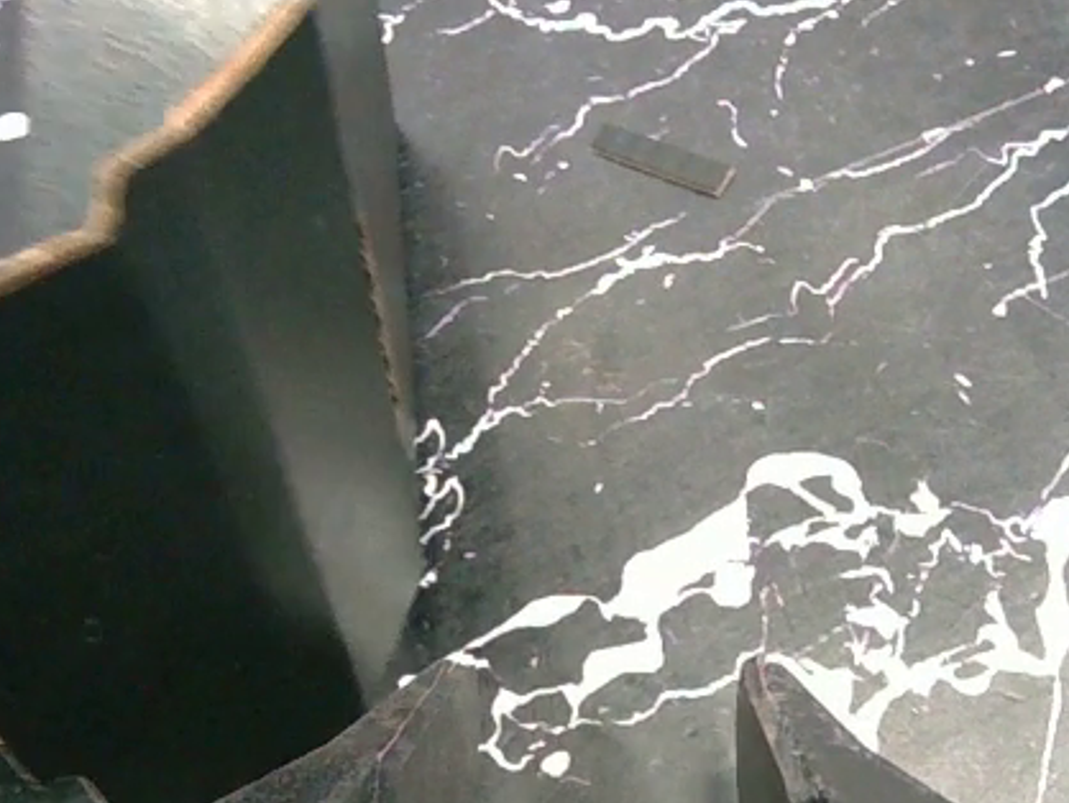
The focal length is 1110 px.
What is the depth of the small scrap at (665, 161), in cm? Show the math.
Actual size ≈ 3.0 cm
Endpoints: (598, 137), (727, 184)
Apparent size = √((727 − 598)² + (184 − 137)²) = 137 px
Depth = focal length × actual size / apparent size = 1110 × 3.0 / 137 = 24.3 cm
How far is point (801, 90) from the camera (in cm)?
23.7
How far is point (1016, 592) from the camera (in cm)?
19.2
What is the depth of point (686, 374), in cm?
21.2
